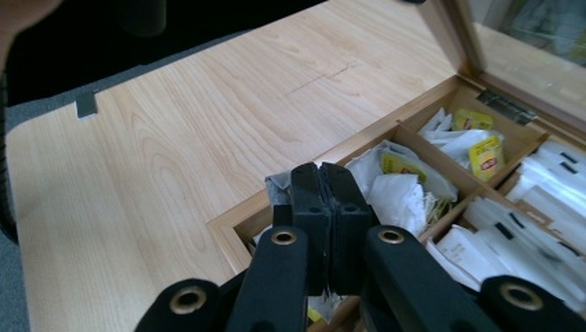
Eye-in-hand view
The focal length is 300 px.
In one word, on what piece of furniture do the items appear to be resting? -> Table
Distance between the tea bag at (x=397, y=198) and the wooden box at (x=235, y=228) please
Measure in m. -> 0.098 m
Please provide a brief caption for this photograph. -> Gripper above an open compartmented wooden box
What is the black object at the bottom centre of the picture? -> It is a gripper with its two fingers close together.
